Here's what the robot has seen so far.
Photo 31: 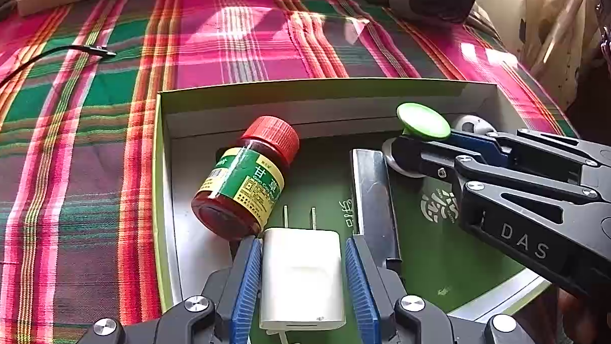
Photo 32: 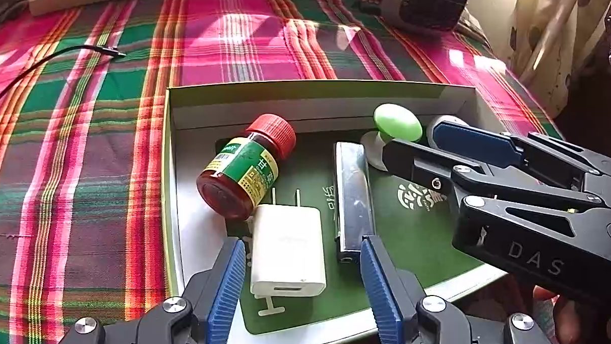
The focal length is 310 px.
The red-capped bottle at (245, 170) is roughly 3.2 centimetres across.
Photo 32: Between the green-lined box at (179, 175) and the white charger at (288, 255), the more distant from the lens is the green-lined box.
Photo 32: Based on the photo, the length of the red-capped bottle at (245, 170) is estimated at 6.2 centimetres.
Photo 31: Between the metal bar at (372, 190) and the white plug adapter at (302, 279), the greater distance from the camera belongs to the metal bar.
